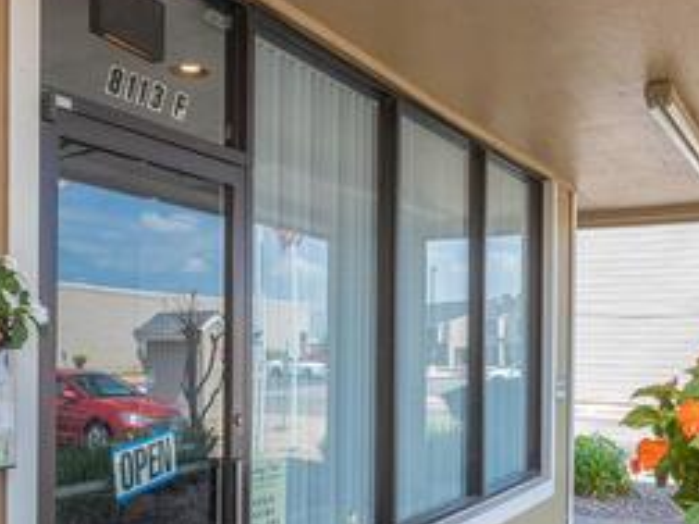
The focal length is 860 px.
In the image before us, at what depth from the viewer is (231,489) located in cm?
262

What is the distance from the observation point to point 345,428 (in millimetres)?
3444

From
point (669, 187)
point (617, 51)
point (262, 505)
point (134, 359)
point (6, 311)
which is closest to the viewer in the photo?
point (6, 311)

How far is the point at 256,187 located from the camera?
295 centimetres

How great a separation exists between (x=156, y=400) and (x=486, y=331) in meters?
2.82

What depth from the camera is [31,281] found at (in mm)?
1913

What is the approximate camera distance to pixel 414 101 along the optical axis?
13.3ft

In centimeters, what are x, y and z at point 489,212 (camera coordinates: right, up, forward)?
(77, 26, 502)

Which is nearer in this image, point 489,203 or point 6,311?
point 6,311

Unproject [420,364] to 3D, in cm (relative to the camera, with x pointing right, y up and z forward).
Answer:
(32, -50, 409)

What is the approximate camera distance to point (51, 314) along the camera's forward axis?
79.7 inches

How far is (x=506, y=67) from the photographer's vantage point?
3697mm

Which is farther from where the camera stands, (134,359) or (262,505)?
(262,505)

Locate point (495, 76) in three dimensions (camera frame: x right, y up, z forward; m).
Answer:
(0.59, 0.76, 3.81)

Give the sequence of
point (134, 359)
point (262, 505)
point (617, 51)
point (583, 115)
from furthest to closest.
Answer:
point (583, 115) > point (617, 51) > point (262, 505) > point (134, 359)

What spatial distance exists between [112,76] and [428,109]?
2.12 metres

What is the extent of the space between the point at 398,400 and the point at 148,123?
1867mm

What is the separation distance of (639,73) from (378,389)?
167 centimetres

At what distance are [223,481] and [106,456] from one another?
49 cm

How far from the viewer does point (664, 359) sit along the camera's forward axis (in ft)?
41.2

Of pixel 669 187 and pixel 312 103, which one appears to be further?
pixel 669 187

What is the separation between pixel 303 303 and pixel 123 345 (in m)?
1.04

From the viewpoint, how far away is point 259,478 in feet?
9.47
